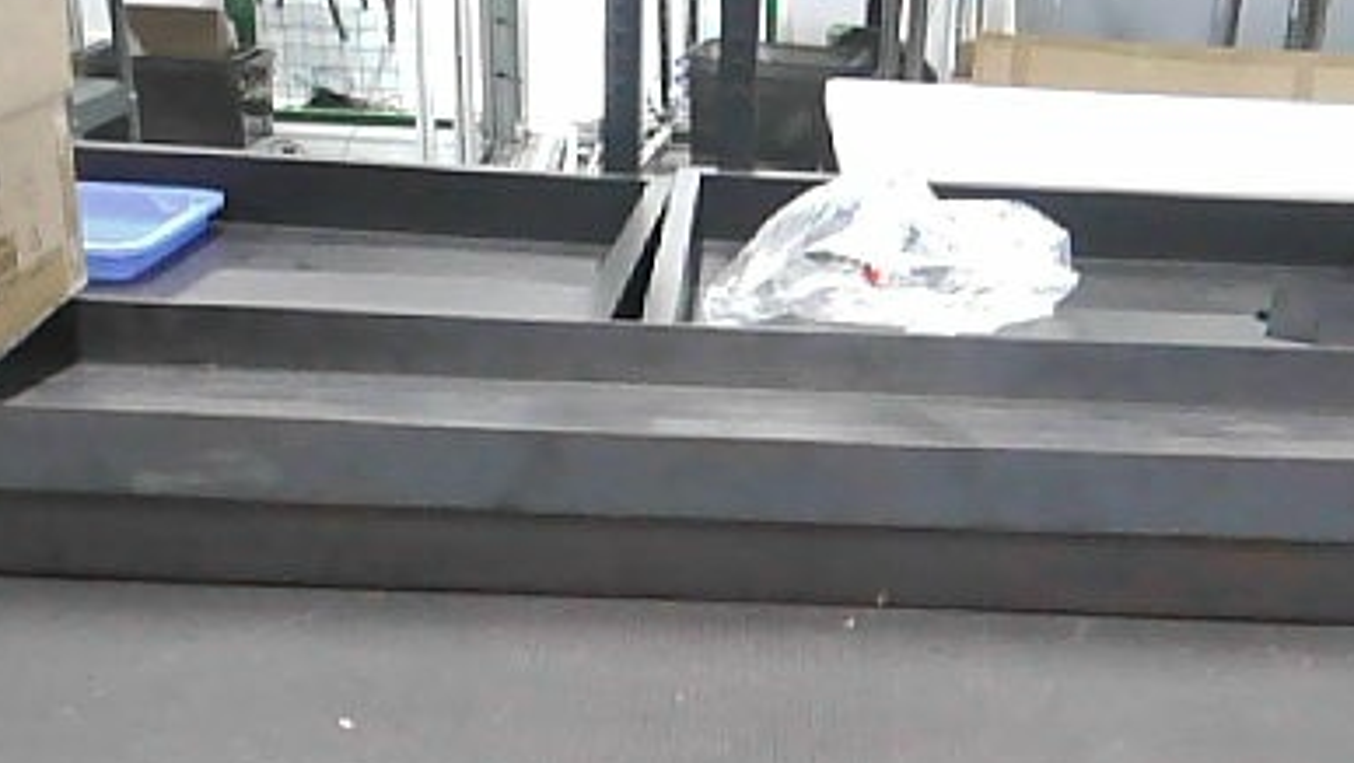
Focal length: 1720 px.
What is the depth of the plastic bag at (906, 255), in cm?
142.4
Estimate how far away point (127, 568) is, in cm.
75.4
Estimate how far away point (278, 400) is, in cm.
95.5
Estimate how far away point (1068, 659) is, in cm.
72.8
